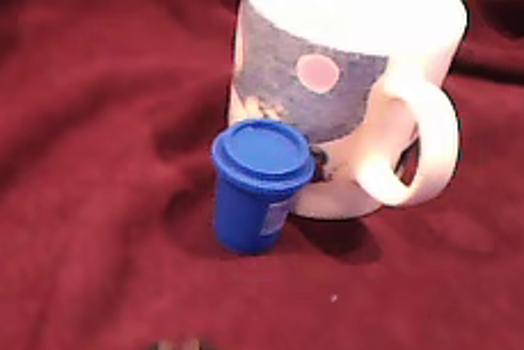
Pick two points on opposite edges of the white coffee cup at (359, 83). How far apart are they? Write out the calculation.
True size ≈ 7.6 cm
Opposite edges: (234, 77), (439, 88)
Size in the image = √((439 - 234)² + (88 - 77)²) = 205 px
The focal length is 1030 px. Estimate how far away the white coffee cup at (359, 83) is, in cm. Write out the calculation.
Depth = focal length · true size / size in the image = 1030 · 7.6 / 205 = 38.2 cm
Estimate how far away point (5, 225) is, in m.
0.374
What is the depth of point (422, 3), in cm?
39.8
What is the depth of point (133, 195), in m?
0.391
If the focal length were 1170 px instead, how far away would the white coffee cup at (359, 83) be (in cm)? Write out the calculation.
Depth = focal length · true size / size in the image = 1170 · 7.6 / 205 = 43.4 cm
